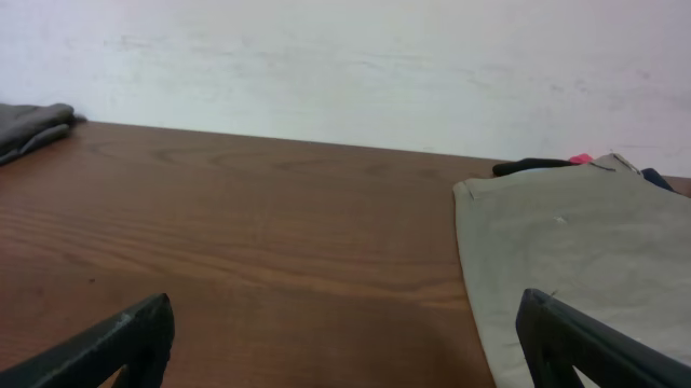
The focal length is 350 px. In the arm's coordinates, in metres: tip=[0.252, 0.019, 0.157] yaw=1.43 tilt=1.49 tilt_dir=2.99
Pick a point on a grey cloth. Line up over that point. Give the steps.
Grey cloth: at (574, 232)
Going straight down, the gripper lands: below the picture
Offset right in the picture: about 0.243 m
Offset up in the picture: about 0.227 m
Picture right, in the arm's axes = (cos(yaw), sin(yaw)) = (cos(1.43), sin(1.43)) = (0.140, 0.990)
Picture up, in the arm's axes = (-sin(yaw), cos(yaw)) = (-0.990, 0.140)
Move = offset right * picture right + offset up * picture up = 0.243 * (0.140, 0.990) + 0.227 * (-0.990, 0.140) = (-0.191, 0.272) m
New position = tip + move = (0.252, 0.019) + (-0.191, 0.272) = (0.061, 0.291) m
Distance to move = sqrt((-0.191)^2 + 0.272^2) = 0.332 m
Lined up already (within 0.02 m)? 0.332 >= 0.02, so no
